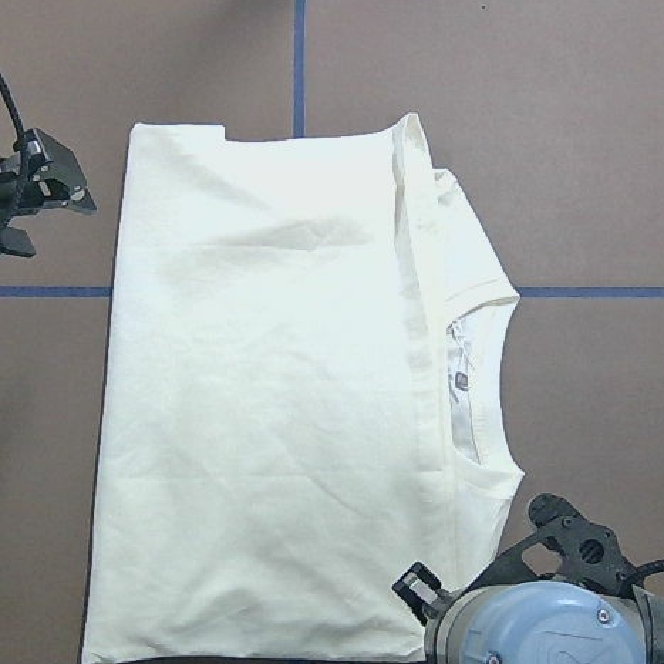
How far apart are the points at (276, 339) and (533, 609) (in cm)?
47.1
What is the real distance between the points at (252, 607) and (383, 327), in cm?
27.3
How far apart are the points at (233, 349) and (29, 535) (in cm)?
23.2
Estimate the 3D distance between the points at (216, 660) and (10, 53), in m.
0.631
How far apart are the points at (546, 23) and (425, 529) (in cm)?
54.9
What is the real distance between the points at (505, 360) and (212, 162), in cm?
32.4
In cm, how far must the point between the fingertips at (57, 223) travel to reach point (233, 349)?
18.6
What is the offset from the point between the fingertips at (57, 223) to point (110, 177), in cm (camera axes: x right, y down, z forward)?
0.4, -7.7, 17.3
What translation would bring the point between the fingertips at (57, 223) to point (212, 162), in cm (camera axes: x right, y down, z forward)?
10.2, -8.6, 15.4
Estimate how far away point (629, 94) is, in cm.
97.9
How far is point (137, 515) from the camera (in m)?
0.800
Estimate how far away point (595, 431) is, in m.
0.855
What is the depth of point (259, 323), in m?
0.879
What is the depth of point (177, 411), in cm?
84.5
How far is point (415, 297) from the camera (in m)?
0.881
